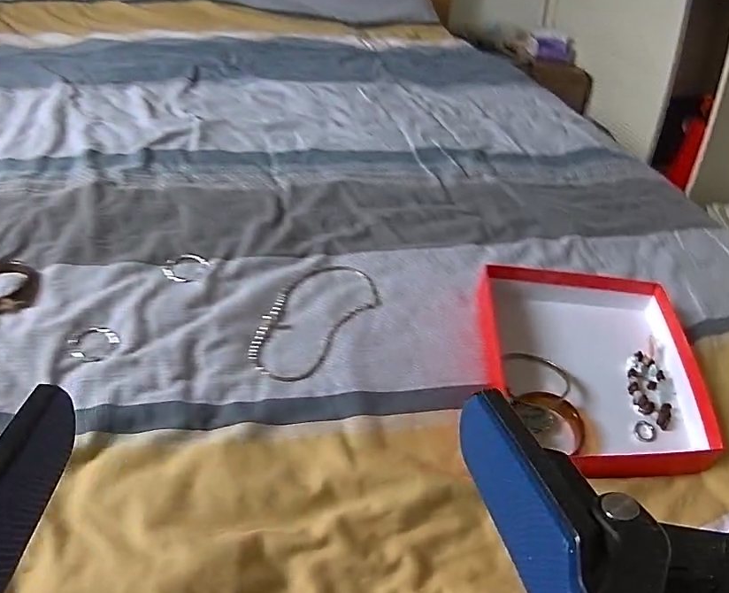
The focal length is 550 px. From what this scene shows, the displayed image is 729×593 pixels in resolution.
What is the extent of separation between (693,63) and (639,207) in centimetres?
115.9

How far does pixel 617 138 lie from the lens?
177.1cm

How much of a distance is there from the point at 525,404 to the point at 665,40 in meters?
1.601

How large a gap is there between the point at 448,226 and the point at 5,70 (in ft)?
3.280

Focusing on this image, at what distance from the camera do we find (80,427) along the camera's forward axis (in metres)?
0.347

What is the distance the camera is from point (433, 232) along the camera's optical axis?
2.038ft

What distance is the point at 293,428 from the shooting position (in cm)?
38.6

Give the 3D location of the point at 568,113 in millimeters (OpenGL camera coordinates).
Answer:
(447, 371, -1062)

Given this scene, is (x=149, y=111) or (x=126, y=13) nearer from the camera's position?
(x=149, y=111)

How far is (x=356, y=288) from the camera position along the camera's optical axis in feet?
1.722

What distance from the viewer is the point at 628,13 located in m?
1.575

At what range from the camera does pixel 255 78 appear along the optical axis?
0.991 m

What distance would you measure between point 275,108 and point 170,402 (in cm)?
63.5

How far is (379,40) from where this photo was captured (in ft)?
4.497

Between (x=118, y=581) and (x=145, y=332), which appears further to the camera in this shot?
(x=145, y=332)

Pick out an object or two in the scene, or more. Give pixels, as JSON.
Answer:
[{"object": "brown mottled bangle", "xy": [2, 288]}, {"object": "amber-brown bangle", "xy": [564, 409]}, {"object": "chain necklace", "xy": [318, 318]}]

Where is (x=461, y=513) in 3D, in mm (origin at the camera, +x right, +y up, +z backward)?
(71, -150, -355)

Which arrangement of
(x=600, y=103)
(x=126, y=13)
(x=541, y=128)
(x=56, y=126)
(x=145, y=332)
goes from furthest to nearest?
1. (x=600, y=103)
2. (x=126, y=13)
3. (x=541, y=128)
4. (x=56, y=126)
5. (x=145, y=332)
